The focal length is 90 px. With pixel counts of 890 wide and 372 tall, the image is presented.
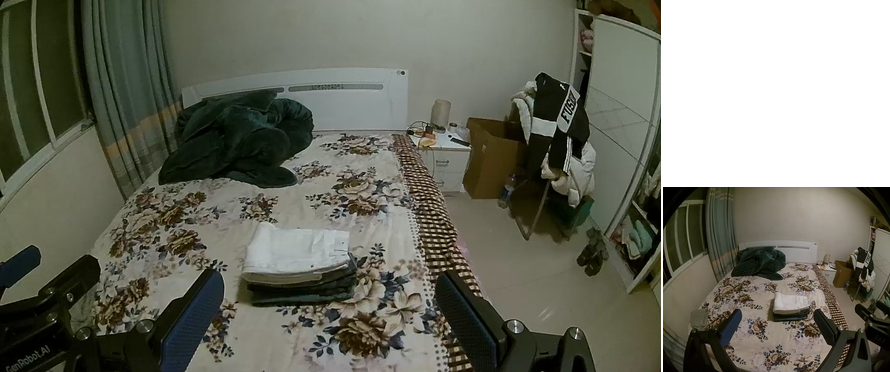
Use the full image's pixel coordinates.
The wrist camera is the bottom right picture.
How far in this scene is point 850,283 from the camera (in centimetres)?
157.8

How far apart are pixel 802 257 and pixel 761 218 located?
1.25 metres

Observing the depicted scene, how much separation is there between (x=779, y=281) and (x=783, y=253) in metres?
0.80

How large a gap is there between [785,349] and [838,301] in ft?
5.20

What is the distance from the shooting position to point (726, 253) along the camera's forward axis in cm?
148.4

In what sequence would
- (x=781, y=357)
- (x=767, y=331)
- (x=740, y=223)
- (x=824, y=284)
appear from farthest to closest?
(x=740, y=223) > (x=824, y=284) > (x=767, y=331) > (x=781, y=357)

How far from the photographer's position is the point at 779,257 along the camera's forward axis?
1.64 metres

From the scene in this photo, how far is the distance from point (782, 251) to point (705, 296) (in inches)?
68.93

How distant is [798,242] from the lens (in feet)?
5.45

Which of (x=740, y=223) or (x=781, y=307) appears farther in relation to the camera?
(x=740, y=223)

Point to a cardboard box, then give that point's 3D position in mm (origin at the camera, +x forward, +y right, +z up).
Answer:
(843,273), at (1567, 1510, 236)

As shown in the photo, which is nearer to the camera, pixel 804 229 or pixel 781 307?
pixel 781 307

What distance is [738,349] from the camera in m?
0.50

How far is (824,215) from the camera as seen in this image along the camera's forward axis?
124.9 cm

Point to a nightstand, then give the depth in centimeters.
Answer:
(828,270), 163.4 centimeters

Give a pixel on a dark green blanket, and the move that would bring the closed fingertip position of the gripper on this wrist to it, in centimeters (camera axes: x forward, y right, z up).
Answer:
(759, 263), offset (112.8, -26.4, 33.6)

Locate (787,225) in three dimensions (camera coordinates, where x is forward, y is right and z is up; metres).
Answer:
(1.493, 0.217, 1.218)

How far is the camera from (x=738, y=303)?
0.88 m

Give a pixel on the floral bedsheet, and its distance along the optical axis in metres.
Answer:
(762, 336), 0.605 metres

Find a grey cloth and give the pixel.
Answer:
(699, 319)

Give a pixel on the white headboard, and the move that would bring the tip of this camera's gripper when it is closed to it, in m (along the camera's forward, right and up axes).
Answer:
[778, 246], offset (1.611, 0.015, 0.829)

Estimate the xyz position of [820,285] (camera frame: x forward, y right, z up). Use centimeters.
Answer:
(114.0, 61.2, -1.5)

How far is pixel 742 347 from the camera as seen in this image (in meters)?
0.52
